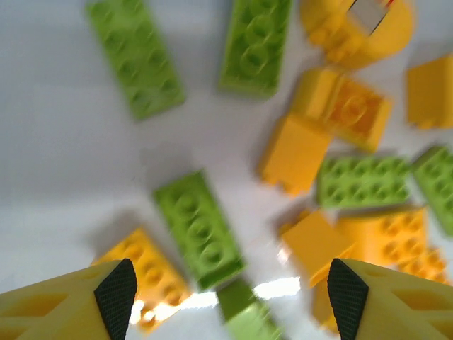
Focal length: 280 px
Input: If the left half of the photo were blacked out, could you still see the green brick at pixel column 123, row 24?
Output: no
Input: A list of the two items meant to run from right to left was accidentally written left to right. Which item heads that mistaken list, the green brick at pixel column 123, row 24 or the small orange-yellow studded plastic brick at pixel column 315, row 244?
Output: the green brick
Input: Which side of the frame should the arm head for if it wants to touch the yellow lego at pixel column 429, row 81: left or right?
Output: right
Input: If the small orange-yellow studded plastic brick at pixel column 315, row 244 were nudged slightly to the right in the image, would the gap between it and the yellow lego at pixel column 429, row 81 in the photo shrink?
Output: yes
